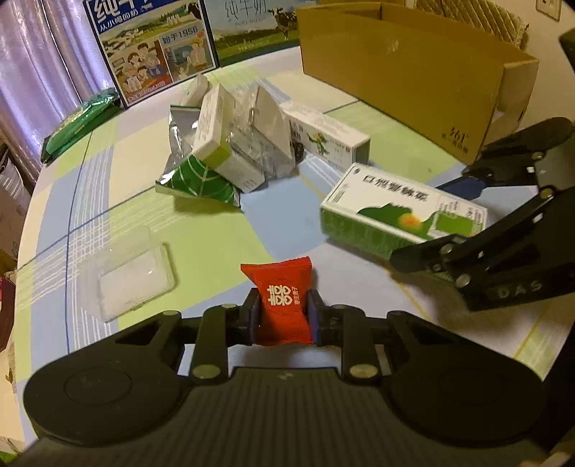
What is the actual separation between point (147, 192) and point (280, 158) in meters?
0.17

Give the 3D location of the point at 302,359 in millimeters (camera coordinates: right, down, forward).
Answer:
(11, 85, 160)

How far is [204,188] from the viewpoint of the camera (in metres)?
0.24

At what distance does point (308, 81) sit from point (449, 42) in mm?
269

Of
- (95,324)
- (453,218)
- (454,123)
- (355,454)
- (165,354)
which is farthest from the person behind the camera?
(454,123)

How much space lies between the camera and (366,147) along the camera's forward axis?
0.24m

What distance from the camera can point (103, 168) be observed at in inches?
13.23

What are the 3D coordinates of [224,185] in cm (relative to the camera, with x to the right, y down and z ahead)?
(-5.8, -4.1, 24.6)

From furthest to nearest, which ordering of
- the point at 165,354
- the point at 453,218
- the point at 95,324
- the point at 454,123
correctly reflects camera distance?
1. the point at 454,123
2. the point at 95,324
3. the point at 453,218
4. the point at 165,354

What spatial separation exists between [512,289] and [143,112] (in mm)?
565

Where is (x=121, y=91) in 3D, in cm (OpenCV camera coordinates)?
(-34.0, -28.6, 42.5)

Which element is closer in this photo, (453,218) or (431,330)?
(431,330)

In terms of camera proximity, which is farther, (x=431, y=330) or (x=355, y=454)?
(x=431, y=330)

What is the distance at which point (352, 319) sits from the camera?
0.09m

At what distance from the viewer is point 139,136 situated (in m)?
0.37

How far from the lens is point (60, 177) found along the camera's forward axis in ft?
1.15

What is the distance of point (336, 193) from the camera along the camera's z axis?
0.629 ft

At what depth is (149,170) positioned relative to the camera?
0.31 meters

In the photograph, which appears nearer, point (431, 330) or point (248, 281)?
point (431, 330)

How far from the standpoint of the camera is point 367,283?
188mm

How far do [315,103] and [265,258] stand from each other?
0.836 ft

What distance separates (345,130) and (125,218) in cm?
25.5

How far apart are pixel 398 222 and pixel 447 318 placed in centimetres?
8.2
